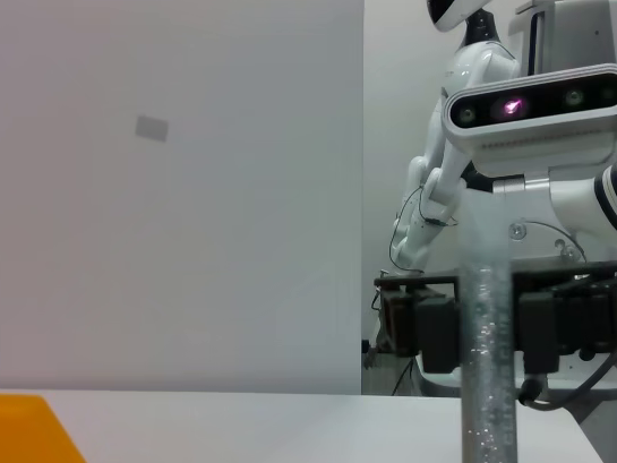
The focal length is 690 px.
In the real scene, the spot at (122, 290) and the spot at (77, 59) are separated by 22 cm, point to point.
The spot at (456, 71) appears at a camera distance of 185 cm.
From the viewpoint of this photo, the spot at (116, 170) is 67 cm away.
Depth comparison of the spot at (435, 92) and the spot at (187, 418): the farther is the spot at (435, 92).
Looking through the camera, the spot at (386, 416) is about 63 cm away.
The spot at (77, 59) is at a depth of 65 cm.
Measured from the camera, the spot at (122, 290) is 69 cm away.
